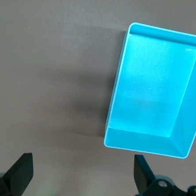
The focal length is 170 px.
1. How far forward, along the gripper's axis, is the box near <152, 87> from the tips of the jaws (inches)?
14.2
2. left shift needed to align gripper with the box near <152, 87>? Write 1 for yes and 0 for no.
0
